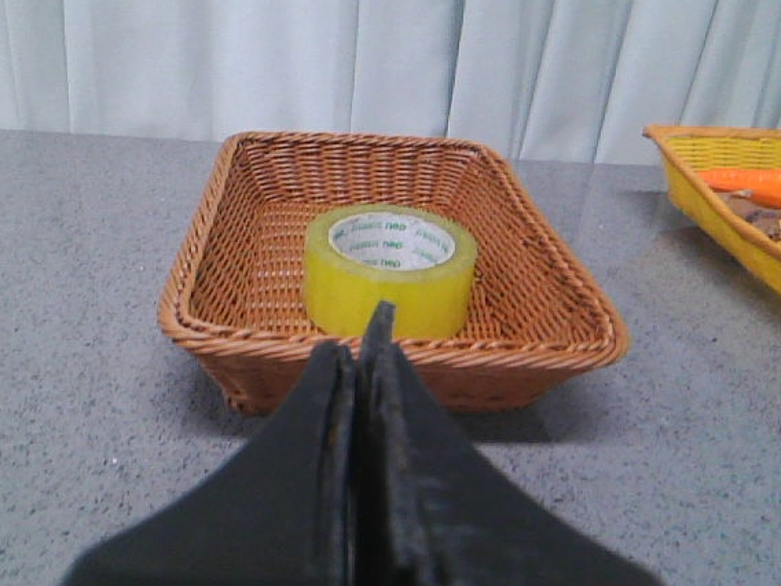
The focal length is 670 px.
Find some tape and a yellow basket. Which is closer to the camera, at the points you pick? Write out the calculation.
Tape: at (407, 256), depth ≈ 47.1 cm
Yellow basket: at (690, 149), depth ≈ 68.1 cm
Compare the depths: 47.1 < 68.1
Closer to the camera: tape
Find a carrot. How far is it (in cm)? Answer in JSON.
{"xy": [777, 187], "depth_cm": 65.8}
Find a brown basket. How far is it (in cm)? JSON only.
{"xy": [542, 325], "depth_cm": 41.1}
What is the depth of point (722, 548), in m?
0.312
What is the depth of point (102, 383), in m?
0.383
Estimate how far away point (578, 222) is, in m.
0.653
